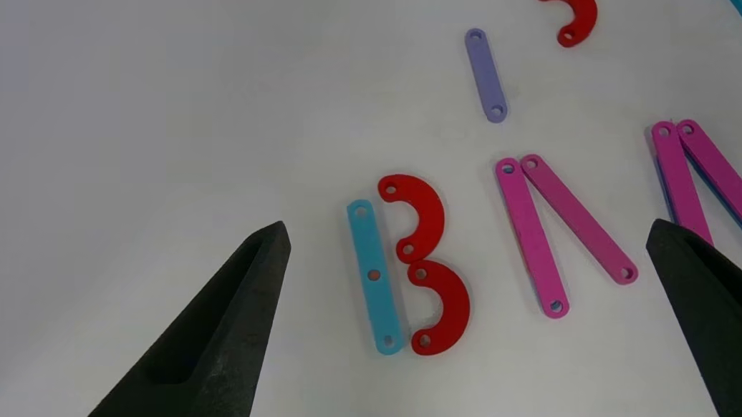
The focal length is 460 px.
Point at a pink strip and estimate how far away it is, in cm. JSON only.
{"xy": [579, 220], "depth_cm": 35.9}
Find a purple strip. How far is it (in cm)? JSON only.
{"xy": [729, 184], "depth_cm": 36.0}
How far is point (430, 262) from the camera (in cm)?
35.1
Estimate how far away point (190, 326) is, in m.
0.085
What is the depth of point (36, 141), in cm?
38.0
